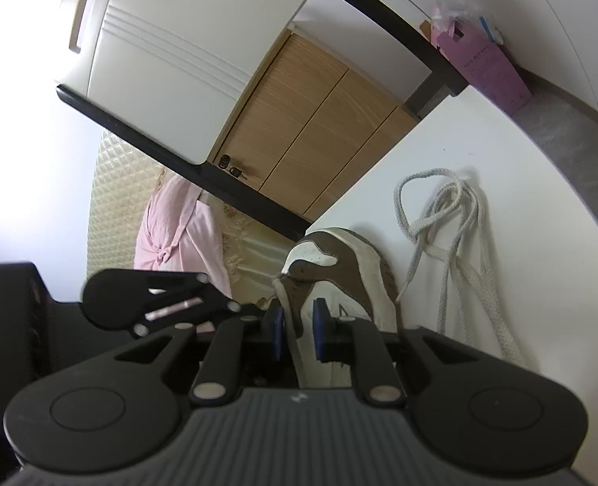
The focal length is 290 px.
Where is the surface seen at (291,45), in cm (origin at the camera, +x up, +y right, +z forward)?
(41.4, -1.5, 52.9)

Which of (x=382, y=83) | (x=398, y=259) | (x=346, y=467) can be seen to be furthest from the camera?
(x=382, y=83)

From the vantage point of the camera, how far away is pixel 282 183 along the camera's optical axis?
30.77 inches

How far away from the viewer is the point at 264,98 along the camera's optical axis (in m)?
0.616

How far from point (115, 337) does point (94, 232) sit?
1617mm

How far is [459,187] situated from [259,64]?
0.244 metres

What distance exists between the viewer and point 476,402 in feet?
0.160

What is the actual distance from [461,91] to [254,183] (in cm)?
60.4

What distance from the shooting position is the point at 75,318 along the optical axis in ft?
0.441

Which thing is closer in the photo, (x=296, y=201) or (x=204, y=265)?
(x=204, y=265)

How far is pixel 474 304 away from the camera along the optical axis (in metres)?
0.162

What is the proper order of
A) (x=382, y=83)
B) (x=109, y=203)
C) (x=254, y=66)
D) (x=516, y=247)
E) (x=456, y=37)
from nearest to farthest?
1. (x=516, y=247)
2. (x=254, y=66)
3. (x=456, y=37)
4. (x=382, y=83)
5. (x=109, y=203)

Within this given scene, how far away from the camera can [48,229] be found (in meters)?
1.528

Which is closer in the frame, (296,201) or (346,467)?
(346,467)

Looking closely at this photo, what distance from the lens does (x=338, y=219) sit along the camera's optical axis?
15.07 inches

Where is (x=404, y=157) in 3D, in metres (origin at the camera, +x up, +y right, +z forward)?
(0.093, 0.117, 0.306)

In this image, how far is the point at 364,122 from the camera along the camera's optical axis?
2.143 feet

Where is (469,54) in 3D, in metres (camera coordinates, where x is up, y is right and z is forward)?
(0.442, 0.405, 0.515)

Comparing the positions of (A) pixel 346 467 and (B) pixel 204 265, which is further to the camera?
(B) pixel 204 265

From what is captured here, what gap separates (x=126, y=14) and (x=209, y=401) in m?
0.418

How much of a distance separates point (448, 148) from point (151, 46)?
1.183 ft

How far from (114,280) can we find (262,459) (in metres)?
0.166

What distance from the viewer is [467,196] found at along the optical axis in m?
0.202
